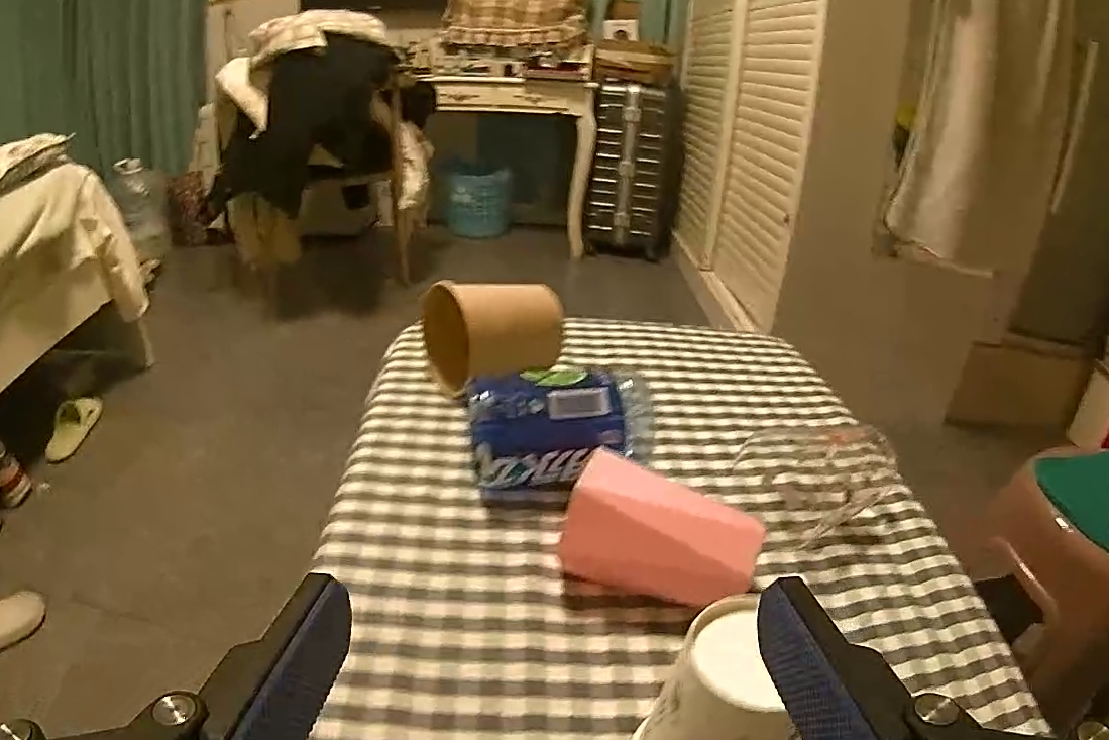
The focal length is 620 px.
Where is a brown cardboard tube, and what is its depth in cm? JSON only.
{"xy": [486, 334], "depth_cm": 43.7}
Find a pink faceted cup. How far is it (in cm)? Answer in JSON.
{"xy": [658, 536], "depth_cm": 28.6}
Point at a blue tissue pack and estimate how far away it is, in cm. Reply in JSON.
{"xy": [552, 435], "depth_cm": 35.6}
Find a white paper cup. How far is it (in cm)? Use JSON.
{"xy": [718, 728], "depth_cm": 18.0}
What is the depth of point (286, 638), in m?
0.085
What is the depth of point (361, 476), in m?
0.380
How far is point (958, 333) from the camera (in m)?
1.345
